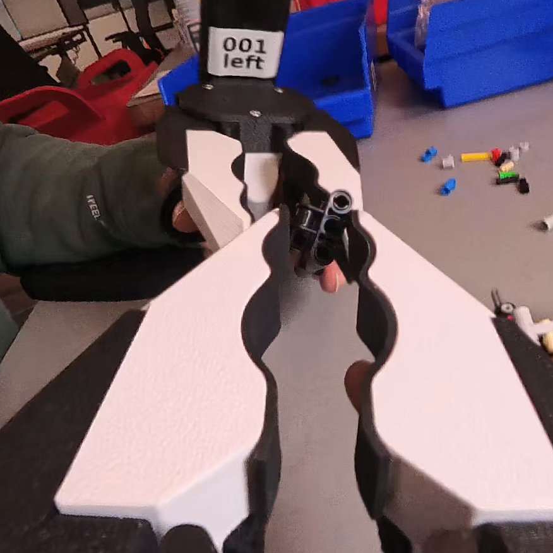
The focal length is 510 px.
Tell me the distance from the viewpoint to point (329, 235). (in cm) ~14.5 centimeters
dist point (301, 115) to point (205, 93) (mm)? ~53 millimeters
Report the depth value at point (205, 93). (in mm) ~273 millimeters
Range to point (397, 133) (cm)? ~49.7 centimeters
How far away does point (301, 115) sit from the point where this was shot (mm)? ~264 millimeters
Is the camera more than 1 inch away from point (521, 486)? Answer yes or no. Yes
